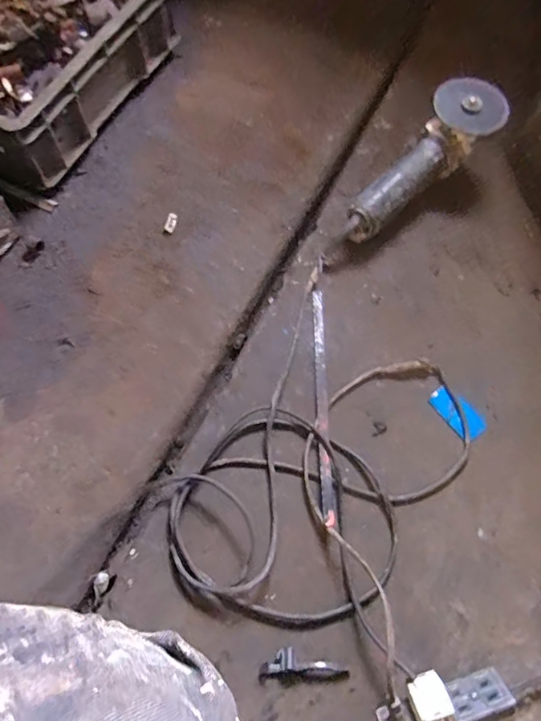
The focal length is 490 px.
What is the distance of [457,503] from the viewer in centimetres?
55.8

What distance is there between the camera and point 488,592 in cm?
53.0

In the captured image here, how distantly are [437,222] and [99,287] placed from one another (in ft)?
1.577

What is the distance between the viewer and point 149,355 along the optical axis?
60.9 centimetres

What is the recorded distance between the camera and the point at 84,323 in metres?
0.629

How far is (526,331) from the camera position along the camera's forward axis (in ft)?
2.126

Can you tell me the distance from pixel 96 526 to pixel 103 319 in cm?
25.6

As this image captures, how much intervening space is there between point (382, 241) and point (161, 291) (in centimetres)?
31.5

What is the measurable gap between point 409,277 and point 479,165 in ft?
0.734

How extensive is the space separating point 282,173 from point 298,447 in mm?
413

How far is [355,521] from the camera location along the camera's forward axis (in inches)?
21.32

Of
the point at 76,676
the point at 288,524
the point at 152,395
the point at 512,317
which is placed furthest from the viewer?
the point at 512,317

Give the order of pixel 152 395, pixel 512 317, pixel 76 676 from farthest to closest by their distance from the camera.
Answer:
pixel 512 317, pixel 152 395, pixel 76 676

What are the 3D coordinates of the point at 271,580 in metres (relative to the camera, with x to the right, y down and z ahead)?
(0.001, 0.235, 0.520)

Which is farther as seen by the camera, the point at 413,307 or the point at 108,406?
the point at 413,307

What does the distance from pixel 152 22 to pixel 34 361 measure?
1.854 feet

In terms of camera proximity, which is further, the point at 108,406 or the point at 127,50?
the point at 127,50

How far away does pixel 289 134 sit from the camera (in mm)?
759

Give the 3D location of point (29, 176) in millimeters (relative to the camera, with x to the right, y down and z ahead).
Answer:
(-333, -255, 672)

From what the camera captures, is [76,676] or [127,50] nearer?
[76,676]

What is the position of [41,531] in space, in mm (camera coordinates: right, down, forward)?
(-252, 188, 535)

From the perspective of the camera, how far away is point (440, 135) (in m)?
0.682

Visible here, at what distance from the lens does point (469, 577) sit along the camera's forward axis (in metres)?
0.534
